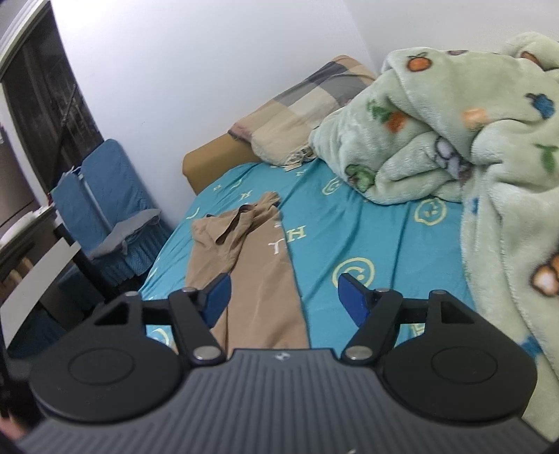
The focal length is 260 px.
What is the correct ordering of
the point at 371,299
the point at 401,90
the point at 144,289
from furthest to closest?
the point at 144,289 → the point at 401,90 → the point at 371,299

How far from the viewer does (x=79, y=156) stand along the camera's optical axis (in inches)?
54.59

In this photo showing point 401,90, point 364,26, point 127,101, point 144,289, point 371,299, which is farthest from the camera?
point 127,101

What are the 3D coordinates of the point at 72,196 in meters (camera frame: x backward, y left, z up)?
(-1.327, 1.417, 0.104)

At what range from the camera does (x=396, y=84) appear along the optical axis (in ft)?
1.295

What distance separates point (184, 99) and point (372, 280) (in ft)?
4.119

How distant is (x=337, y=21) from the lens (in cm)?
104.2

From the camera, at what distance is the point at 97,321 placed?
2.55 inches

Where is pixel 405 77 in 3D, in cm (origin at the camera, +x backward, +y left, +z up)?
(-36.4, -20.9, 23.1)

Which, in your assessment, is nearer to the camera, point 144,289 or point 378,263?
point 378,263

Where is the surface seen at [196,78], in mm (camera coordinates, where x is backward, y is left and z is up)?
(-1152, 442, 684)

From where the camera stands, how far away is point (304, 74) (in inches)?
45.82

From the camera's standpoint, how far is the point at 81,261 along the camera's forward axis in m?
0.788

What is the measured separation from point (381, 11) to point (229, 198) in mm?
981

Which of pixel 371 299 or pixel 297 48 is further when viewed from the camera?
pixel 297 48

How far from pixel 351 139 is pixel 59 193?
1893 mm

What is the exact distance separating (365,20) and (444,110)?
99.2 centimetres

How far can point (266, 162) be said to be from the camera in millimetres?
1104

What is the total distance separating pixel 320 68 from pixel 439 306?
1225 millimetres

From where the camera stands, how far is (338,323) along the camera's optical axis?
0.324m

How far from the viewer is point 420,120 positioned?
391mm

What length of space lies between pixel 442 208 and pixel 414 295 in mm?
189

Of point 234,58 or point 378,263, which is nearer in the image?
point 378,263
